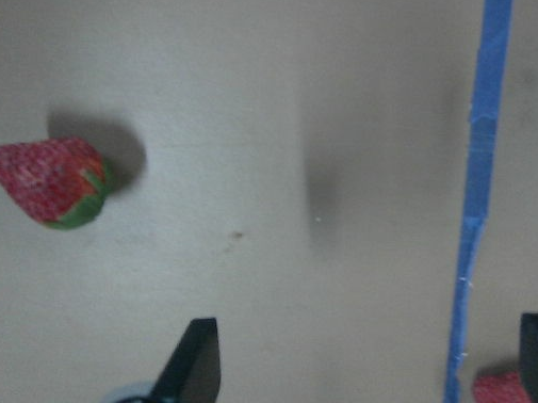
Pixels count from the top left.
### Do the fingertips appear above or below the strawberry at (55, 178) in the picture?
The fingertips appear below the strawberry at (55, 178) in the picture.

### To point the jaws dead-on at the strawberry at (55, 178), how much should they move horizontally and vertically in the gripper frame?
It's 10.2 centimetres left and 4.7 centimetres up in the gripper's frame.

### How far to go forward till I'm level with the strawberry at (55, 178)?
0.6 centimetres ahead.

